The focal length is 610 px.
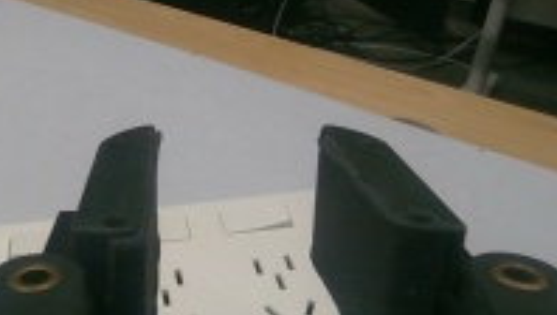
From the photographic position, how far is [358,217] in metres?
0.088

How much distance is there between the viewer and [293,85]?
451 millimetres

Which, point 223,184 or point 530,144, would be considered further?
point 530,144

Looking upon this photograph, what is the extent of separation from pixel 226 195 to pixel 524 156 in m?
0.197

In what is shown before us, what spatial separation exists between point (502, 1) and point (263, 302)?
1559 mm

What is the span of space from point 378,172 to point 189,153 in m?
0.259

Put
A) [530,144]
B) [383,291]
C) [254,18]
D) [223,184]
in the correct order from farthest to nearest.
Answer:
1. [254,18]
2. [530,144]
3. [223,184]
4. [383,291]

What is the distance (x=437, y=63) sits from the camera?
1.967 meters

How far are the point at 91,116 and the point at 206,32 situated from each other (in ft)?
0.599

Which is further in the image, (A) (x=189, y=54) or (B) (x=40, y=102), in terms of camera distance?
(A) (x=189, y=54)

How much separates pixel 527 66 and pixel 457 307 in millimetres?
2075

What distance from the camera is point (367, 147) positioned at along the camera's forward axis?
98mm

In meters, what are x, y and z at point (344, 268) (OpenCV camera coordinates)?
(0.009, 0.016, 0.093)

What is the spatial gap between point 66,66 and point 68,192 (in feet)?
0.465

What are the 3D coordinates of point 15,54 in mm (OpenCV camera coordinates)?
(-190, -74, 417)

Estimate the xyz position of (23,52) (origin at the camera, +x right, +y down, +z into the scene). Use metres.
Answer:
(-0.185, -0.077, 0.420)

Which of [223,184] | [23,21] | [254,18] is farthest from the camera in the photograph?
[254,18]

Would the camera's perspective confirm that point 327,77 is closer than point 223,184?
No

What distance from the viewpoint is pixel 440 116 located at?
0.433 m

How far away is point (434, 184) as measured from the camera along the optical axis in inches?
13.55

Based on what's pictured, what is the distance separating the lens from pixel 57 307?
61 mm

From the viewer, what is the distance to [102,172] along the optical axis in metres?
0.085

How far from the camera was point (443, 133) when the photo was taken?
415mm
